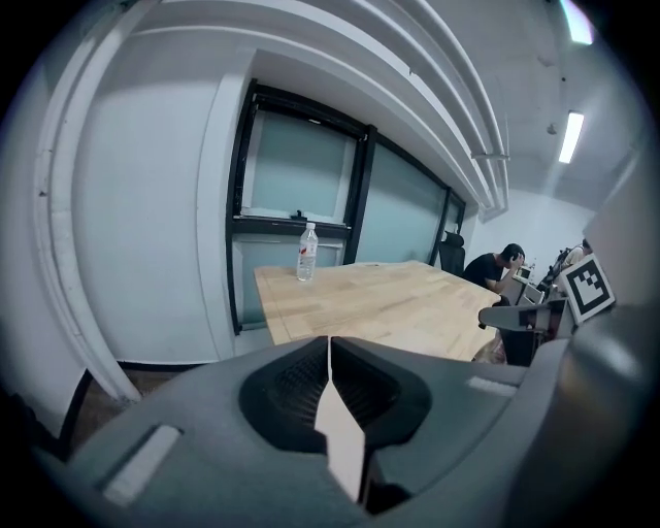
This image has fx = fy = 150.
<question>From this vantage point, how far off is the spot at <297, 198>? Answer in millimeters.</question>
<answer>1041</answer>
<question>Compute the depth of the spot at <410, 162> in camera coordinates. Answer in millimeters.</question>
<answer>1405</answer>
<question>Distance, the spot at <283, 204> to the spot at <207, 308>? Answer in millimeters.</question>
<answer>782</answer>
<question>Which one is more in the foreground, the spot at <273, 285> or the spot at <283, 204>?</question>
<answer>spot at <273, 285></answer>
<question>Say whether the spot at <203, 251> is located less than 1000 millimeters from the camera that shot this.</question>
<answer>yep</answer>
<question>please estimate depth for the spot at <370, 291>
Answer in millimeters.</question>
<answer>621</answer>
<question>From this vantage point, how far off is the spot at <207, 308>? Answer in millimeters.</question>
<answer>645</answer>
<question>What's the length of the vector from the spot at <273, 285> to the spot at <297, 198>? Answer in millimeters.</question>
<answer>730</answer>
